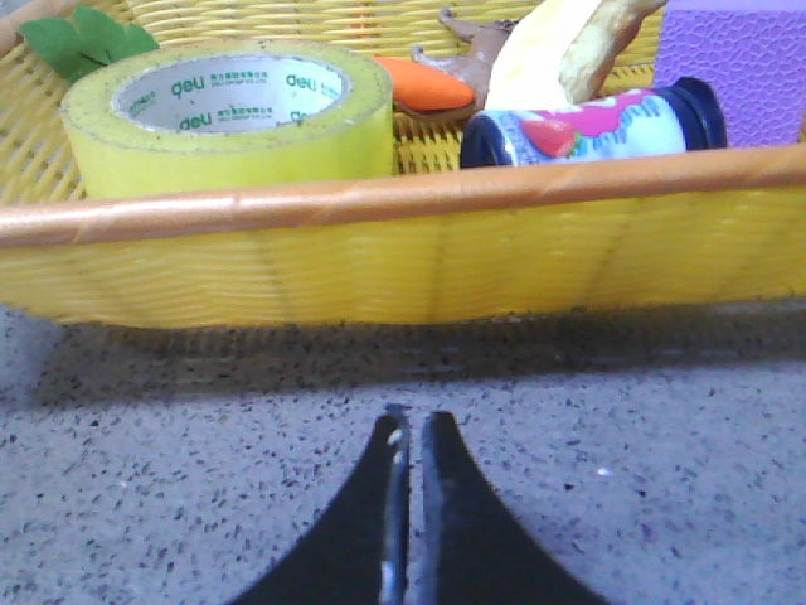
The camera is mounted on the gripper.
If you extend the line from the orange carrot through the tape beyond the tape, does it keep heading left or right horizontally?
left
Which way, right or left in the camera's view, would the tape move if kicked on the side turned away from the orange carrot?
right
